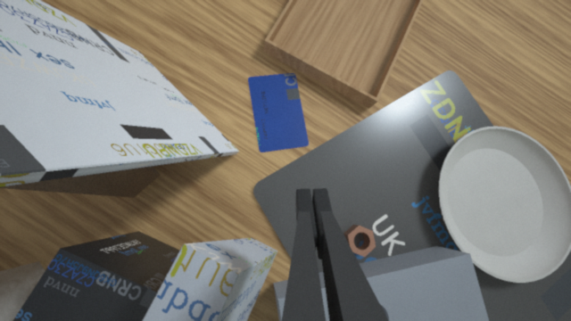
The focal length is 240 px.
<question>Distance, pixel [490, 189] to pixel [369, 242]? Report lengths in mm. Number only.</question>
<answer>161</answer>
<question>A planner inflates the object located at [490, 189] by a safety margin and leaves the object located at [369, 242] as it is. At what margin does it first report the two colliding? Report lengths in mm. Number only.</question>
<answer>75</answer>
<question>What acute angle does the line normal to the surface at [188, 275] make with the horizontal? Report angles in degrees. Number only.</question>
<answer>76</answer>
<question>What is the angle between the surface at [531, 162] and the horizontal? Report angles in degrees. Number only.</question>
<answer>31</answer>
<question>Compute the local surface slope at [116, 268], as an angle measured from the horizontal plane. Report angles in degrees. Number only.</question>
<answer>89</answer>
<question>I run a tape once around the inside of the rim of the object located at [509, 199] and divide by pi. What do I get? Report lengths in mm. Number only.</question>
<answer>158</answer>
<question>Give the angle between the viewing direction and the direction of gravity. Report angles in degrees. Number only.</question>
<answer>13</answer>
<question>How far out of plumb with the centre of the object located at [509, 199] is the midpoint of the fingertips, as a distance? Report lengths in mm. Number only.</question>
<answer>245</answer>
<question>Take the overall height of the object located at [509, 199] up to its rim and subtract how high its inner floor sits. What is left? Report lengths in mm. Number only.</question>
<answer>15</answer>
